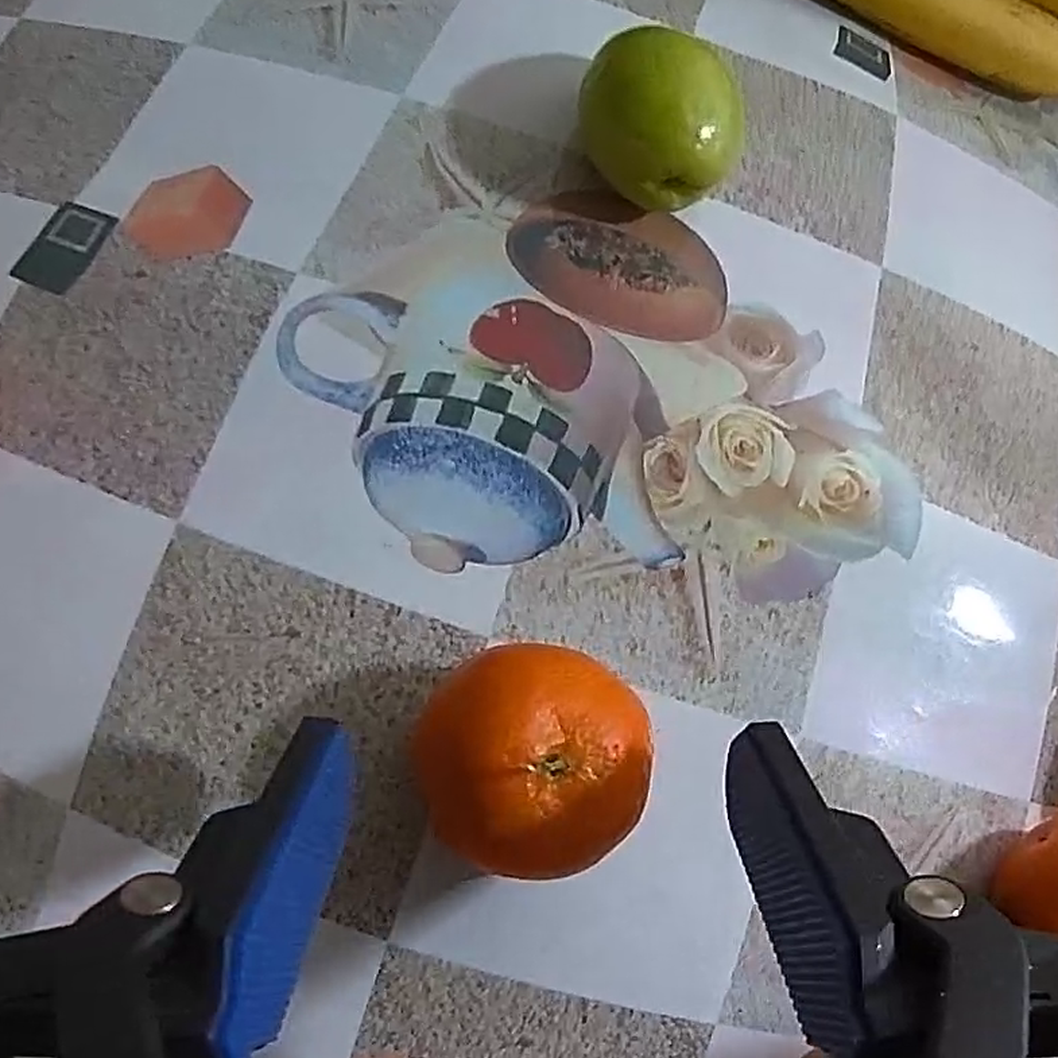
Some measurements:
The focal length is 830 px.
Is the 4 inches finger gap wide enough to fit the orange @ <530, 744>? Yep.
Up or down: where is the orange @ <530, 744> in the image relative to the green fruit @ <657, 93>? Down.
